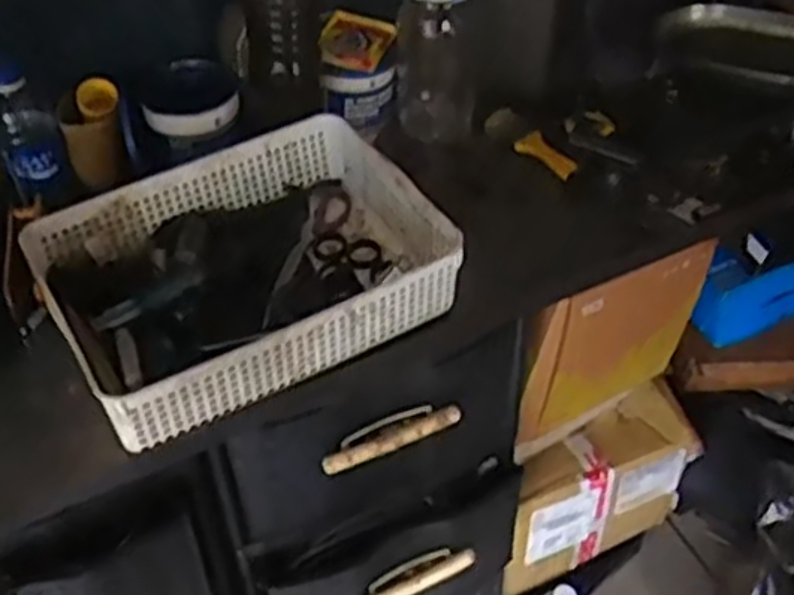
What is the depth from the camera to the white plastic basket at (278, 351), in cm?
84.6
